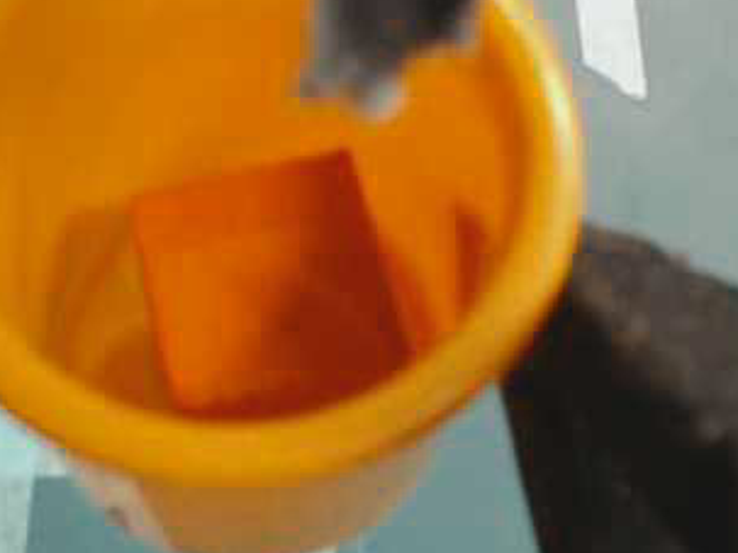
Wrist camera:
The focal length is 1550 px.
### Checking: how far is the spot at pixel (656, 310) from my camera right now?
3.5 inches

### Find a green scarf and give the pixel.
I can't see the green scarf here.

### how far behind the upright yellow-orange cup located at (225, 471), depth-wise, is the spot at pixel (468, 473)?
7.2 inches

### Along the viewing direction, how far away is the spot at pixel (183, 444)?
3.5 inches

